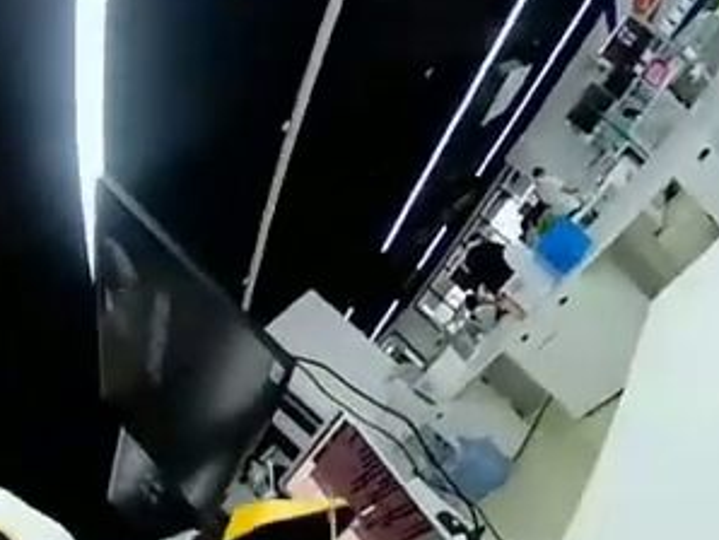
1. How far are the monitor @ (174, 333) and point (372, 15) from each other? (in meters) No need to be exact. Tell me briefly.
The actual distance between the monitor @ (174, 333) and point (372, 15) is close to 2.9 m.
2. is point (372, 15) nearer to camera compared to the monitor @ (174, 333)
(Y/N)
N
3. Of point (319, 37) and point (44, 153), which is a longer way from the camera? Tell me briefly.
Depth comparison of point (319, 37) and point (44, 153): the farther is point (319, 37).
